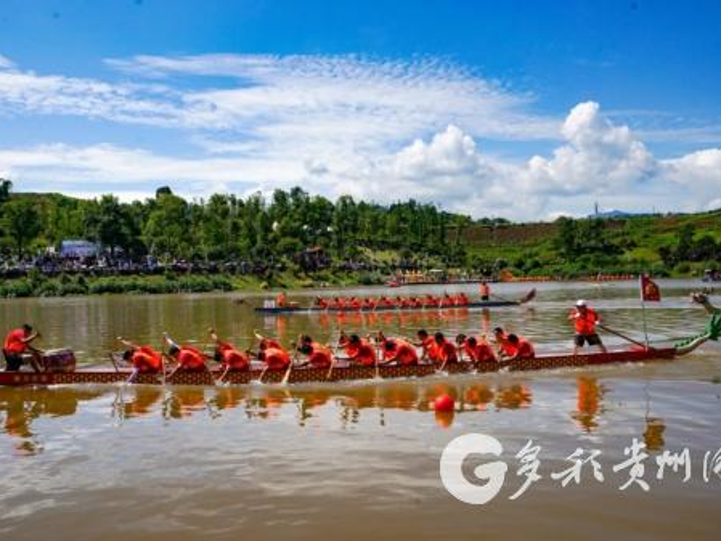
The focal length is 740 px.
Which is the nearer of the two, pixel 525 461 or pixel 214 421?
pixel 525 461

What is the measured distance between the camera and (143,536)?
899 centimetres

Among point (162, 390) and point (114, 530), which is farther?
point (162, 390)

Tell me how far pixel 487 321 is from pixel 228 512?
31.0 metres

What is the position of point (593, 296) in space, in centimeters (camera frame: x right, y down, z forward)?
(1879, 209, 6145)

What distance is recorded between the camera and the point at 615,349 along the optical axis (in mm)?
22880

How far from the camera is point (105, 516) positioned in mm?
9654

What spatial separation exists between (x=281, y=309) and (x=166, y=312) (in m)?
9.47

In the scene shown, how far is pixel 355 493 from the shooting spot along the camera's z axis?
1035 centimetres

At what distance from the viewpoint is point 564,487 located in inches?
416

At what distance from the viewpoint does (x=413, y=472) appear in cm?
1125

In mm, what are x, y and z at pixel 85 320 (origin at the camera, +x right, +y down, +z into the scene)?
(-16757, 3049, 44393)

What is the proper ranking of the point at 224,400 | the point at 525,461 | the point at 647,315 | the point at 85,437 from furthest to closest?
the point at 647,315, the point at 224,400, the point at 85,437, the point at 525,461

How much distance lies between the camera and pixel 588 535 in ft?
29.3

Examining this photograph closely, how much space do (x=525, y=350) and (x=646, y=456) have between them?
8675 millimetres

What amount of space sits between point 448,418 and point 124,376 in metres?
9.01

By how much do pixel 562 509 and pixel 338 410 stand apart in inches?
279

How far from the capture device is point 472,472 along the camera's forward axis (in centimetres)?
1120

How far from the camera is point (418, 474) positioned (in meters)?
11.2

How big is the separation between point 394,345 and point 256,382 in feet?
12.5

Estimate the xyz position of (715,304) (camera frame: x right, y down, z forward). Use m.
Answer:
(21.53, 2.06, 46.66)

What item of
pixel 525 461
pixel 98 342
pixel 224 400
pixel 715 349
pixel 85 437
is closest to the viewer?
pixel 525 461

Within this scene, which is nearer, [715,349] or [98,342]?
[715,349]
